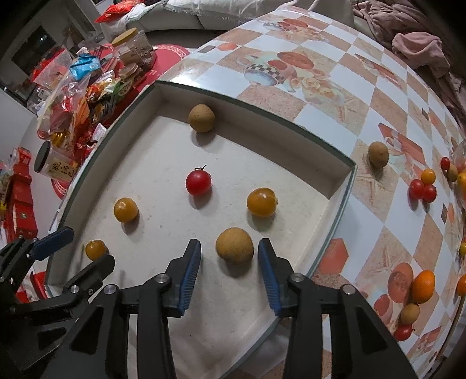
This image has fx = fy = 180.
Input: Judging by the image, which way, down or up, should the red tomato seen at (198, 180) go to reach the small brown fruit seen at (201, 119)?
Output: up
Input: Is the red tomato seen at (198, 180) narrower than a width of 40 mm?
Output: yes
